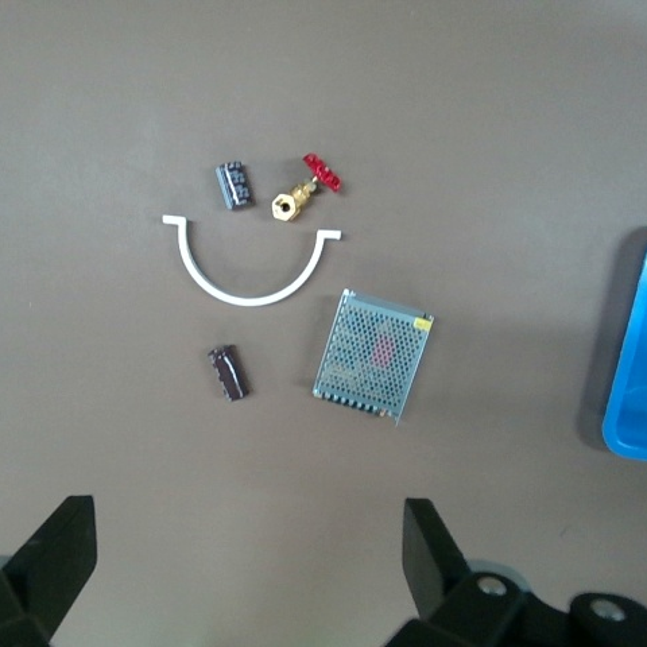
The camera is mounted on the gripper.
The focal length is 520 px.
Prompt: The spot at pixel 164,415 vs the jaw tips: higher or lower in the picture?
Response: higher

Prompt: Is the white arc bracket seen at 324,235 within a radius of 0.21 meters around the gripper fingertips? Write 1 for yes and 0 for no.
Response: 0

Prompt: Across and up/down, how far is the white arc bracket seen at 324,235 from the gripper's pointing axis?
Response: 0.056 meters right, 0.129 meters up

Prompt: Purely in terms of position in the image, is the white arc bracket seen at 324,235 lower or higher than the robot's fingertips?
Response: higher

